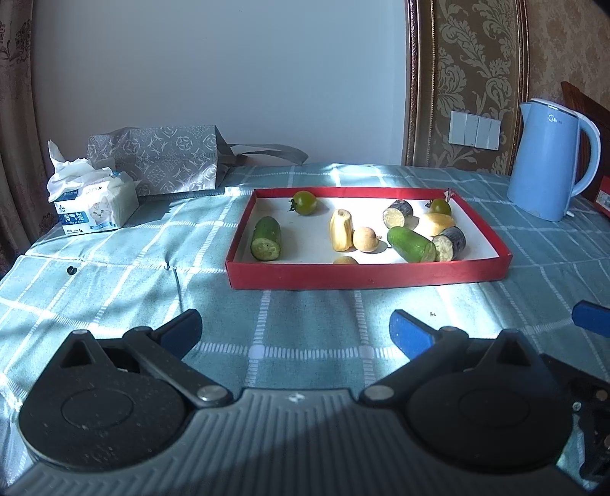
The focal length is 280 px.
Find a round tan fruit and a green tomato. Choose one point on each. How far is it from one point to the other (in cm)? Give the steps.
Round tan fruit: at (365, 238), depth ≈ 31.3 cm
Green tomato: at (304, 202), depth ≈ 39.2 cm
Offset across the image ≈ 8.4 cm
Depth offset = 39.2 - 31.3 = 7.9 cm
Straight-line distance = sqrt(offset across the image^2 + depth offset^2) = sqrt(8.4^2 + 7.9^2) = 11.5 cm
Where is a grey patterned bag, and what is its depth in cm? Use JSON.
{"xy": [168, 159], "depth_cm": 47.4}
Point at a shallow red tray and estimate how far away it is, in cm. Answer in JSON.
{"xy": [244, 274], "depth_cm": 26.7}
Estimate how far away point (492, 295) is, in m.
0.251
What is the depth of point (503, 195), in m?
0.484
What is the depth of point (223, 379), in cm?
19.2
